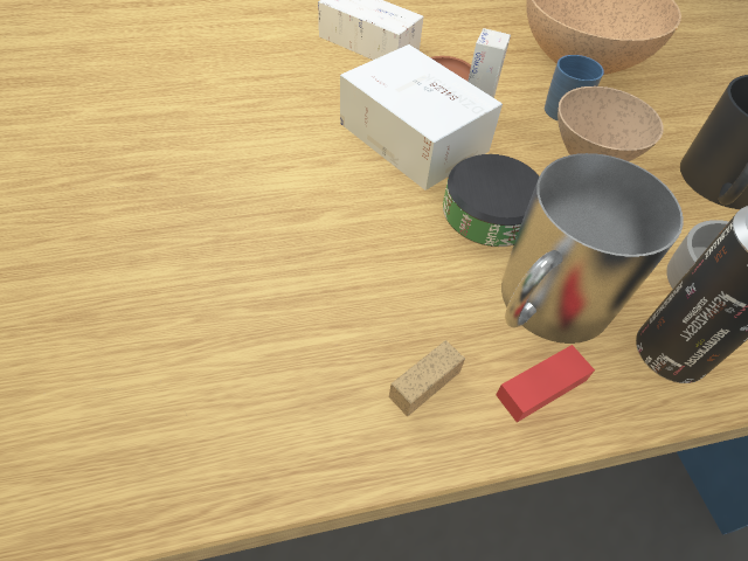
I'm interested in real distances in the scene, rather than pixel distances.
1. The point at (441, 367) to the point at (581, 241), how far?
17 centimetres
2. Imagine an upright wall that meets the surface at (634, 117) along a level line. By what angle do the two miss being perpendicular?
65 degrees
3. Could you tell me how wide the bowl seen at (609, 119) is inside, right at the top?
9 centimetres
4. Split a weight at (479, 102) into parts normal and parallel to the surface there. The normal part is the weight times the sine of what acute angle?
90 degrees
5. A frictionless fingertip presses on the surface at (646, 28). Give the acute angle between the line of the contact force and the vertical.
57 degrees
